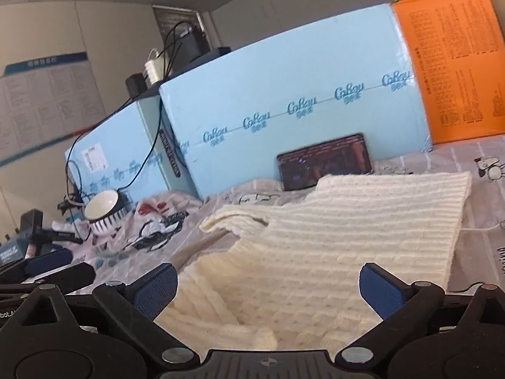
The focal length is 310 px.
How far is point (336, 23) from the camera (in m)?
0.458
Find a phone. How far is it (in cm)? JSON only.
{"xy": [341, 156], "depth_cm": 51.5}
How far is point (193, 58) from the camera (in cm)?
60.7
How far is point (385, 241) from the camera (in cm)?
25.2
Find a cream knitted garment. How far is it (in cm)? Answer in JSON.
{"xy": [284, 289], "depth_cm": 24.4}
